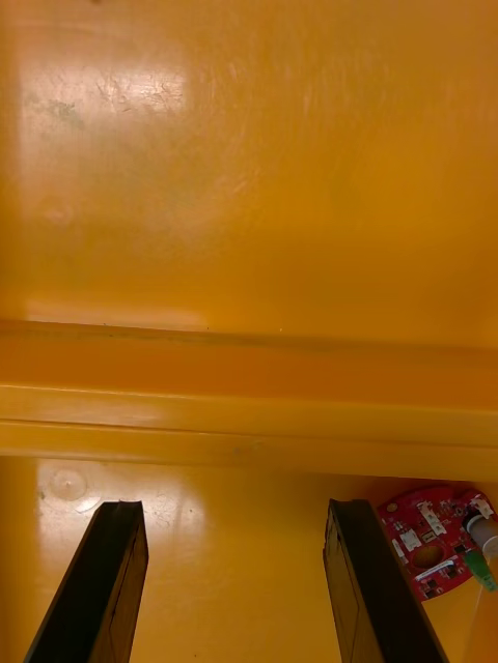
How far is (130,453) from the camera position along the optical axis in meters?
0.156

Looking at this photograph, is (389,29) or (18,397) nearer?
(18,397)

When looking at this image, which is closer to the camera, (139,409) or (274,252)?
(139,409)

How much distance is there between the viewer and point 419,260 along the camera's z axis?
201mm

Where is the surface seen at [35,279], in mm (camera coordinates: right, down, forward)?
(-102, -21, 204)

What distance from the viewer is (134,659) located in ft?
0.868

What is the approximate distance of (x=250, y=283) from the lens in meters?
0.204

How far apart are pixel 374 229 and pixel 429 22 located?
90mm

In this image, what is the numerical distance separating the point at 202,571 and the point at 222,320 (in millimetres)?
159

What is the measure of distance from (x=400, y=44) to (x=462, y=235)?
0.091m

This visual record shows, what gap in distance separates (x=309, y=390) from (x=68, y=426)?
3.65 inches

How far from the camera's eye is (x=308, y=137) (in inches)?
7.35

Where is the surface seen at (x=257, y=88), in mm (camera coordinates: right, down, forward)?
(8, -105, 182)

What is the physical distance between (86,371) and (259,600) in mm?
194

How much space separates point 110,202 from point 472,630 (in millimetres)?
336

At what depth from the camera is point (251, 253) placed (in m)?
0.200

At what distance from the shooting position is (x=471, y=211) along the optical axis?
0.195 m

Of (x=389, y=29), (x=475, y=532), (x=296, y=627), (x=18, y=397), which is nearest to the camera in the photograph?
(x=18, y=397)

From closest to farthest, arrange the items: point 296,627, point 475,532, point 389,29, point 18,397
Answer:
point 18,397, point 389,29, point 475,532, point 296,627

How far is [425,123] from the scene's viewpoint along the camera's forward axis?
185 mm

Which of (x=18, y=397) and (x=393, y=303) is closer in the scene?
(x=18, y=397)

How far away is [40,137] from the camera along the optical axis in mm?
187

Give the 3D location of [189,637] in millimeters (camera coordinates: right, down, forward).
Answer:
(-32, 205, 260)
